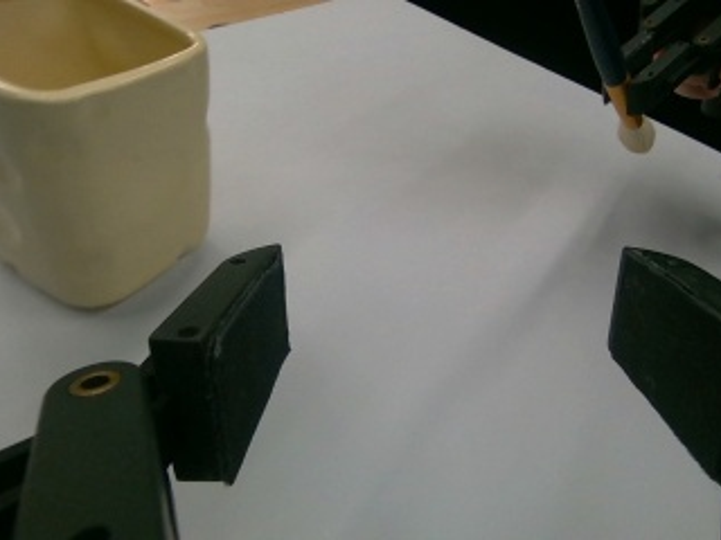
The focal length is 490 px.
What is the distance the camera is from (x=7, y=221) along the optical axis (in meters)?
0.199

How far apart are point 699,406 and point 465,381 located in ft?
0.597

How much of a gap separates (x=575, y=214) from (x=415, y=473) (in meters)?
0.256

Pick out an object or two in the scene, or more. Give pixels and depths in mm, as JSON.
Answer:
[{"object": "cup", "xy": [68, 145], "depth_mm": 168}]

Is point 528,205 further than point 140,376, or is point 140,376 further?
point 528,205

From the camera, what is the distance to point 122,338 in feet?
0.751

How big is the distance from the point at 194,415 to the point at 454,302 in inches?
8.93

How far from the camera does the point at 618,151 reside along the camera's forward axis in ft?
1.506

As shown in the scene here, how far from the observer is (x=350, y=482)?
20.3 cm

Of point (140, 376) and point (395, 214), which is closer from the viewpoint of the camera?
point (140, 376)

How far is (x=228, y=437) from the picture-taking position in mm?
75

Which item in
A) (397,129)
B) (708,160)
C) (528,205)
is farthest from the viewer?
(708,160)

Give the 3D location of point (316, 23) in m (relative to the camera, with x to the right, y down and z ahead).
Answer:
(-0.045, -0.259, 0.517)

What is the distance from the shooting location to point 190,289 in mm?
255

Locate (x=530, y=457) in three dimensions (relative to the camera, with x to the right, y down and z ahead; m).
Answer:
(0.081, 0.089, 0.225)

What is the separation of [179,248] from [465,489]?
0.178 metres

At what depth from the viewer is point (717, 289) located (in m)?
0.075

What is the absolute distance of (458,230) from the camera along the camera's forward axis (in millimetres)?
332
